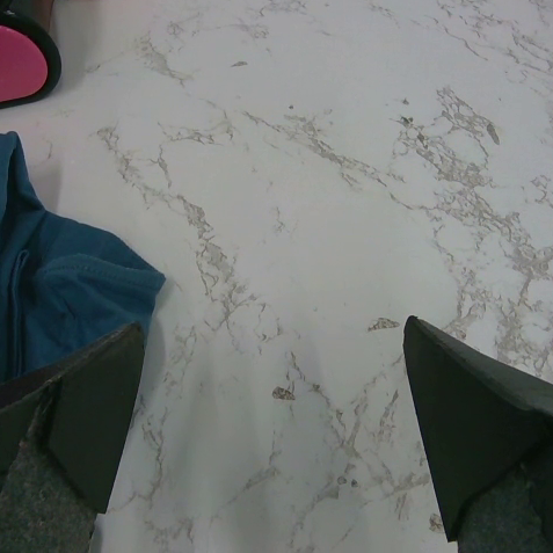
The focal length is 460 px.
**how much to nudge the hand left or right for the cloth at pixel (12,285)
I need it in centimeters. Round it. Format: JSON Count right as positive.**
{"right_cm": -13}

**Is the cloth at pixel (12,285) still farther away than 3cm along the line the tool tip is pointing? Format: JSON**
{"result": true}

